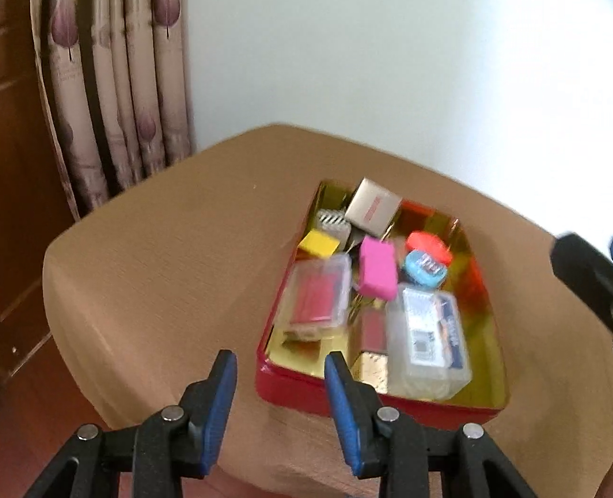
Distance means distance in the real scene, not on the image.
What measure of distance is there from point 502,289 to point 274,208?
321 mm

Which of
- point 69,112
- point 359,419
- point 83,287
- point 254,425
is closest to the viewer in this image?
point 359,419

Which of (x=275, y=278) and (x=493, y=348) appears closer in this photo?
(x=493, y=348)

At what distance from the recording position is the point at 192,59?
2.225 feet

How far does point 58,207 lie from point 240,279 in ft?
2.46

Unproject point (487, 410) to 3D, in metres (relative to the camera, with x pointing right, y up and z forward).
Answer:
(0.126, -0.104, 0.145)

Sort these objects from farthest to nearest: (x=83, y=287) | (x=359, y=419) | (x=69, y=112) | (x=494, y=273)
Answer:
(x=69, y=112)
(x=494, y=273)
(x=83, y=287)
(x=359, y=419)

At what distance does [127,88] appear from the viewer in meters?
0.60

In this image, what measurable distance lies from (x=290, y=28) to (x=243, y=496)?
112.9cm

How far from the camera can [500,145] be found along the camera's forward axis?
0.48 m

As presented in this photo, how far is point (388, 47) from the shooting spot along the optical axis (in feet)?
1.56

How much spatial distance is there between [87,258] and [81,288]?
0.05m

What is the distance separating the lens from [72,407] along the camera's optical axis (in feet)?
1.84

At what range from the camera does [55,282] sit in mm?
263

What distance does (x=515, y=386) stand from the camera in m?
0.21

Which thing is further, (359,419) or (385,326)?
(385,326)

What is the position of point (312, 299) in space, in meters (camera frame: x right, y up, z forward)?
(0.005, -0.039, 0.221)

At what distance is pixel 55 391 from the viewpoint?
57.6cm

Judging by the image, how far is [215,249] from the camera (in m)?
0.30

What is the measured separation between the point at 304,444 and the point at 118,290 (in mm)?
225

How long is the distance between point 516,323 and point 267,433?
304 millimetres

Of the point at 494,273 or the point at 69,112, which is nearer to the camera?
the point at 494,273

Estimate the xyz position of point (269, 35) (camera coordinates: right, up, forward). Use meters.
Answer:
(-0.072, 0.519, 0.559)
